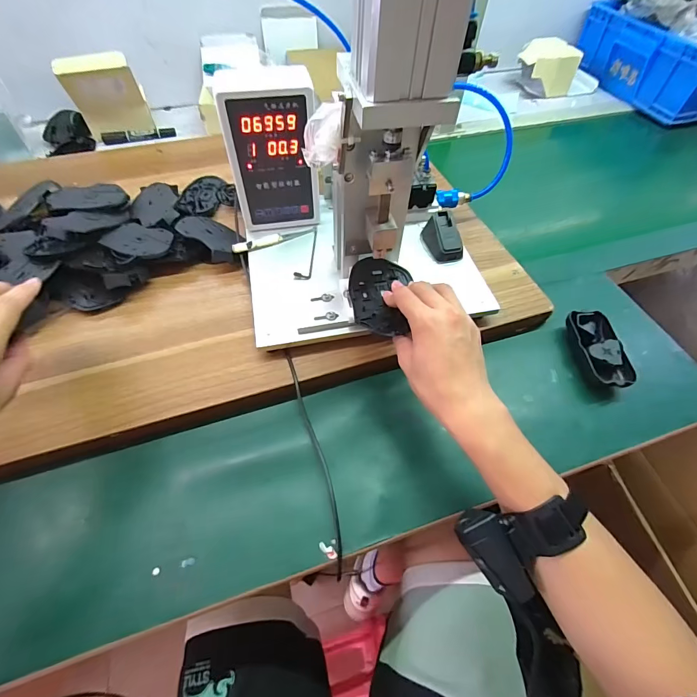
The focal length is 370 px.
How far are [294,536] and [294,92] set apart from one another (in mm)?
467

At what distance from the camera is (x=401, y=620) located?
0.490m

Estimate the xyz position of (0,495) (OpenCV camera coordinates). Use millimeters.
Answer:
(-359, 151, 379)

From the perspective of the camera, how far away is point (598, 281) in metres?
0.559

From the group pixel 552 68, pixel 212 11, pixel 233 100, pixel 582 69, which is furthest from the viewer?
pixel 582 69

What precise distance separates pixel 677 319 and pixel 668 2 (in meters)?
0.727

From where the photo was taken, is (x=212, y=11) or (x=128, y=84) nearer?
(x=128, y=84)

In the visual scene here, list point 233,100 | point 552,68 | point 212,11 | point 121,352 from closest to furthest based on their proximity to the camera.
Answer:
point 233,100
point 121,352
point 212,11
point 552,68

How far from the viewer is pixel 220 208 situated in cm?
59.4

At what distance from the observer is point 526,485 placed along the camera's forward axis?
294 mm

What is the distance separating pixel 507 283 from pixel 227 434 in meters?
0.416

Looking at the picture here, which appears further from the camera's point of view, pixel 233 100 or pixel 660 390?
pixel 660 390

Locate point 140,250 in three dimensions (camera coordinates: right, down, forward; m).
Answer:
(-0.279, -0.131, 0.492)

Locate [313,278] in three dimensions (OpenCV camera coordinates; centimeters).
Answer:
(-4.6, -9.1, 47.9)

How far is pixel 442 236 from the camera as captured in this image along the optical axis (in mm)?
487

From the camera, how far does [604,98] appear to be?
0.891 meters

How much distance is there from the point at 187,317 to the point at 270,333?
126 mm

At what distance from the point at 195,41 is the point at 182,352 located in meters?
0.757

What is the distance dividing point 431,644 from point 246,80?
2.252ft

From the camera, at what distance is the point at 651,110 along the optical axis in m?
0.857

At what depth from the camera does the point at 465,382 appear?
321 mm

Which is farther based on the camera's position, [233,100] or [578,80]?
[578,80]

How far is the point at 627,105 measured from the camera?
2.906 ft
